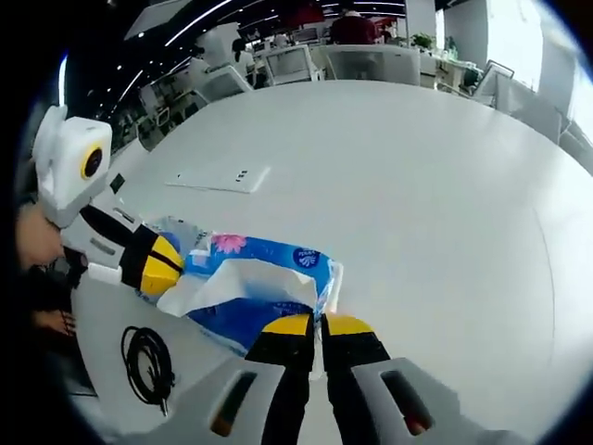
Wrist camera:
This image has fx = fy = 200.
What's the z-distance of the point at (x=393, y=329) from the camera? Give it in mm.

148 millimetres

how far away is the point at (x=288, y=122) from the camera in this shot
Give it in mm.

411 millimetres

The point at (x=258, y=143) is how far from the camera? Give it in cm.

37.7 centimetres

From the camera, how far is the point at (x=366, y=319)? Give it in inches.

6.3 inches

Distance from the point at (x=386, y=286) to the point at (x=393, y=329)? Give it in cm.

4.4 centimetres

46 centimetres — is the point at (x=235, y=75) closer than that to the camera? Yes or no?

no

